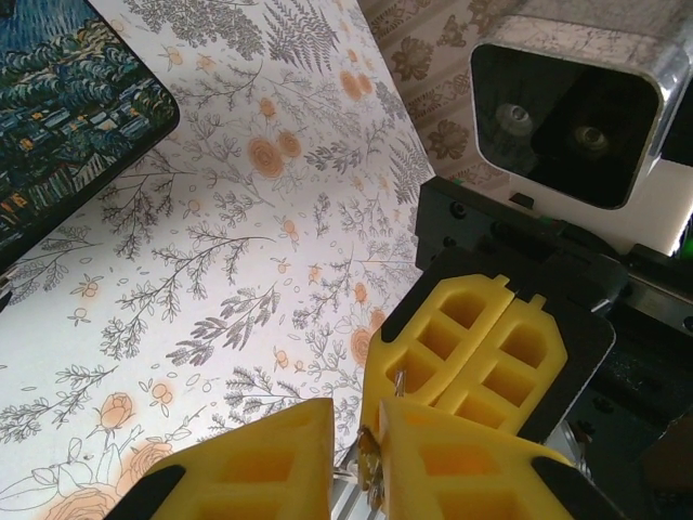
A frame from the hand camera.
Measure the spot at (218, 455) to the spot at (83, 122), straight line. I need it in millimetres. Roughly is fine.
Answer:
167 mm
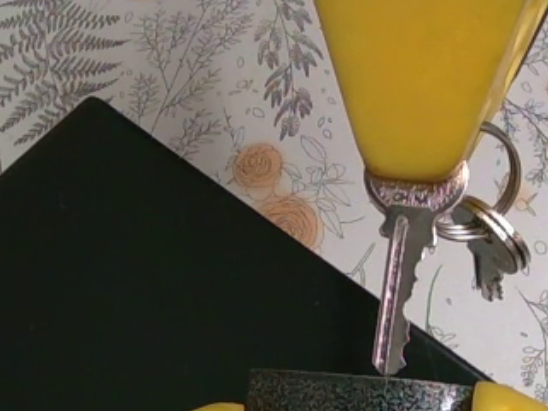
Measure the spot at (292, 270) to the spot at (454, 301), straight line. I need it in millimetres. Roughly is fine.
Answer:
188 mm
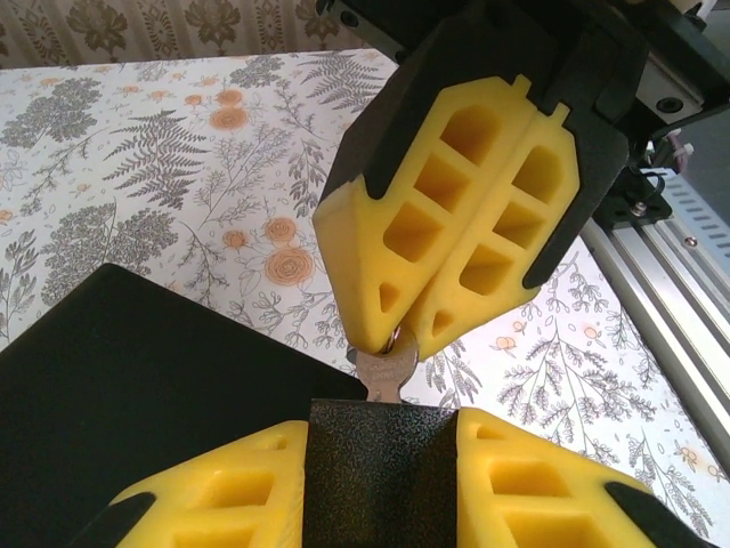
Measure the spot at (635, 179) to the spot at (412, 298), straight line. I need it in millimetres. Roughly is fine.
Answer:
413 mm
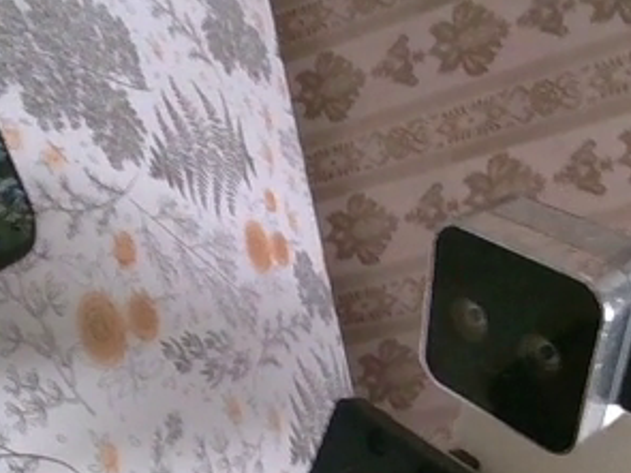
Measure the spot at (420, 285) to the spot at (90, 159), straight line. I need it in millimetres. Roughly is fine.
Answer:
402 mm
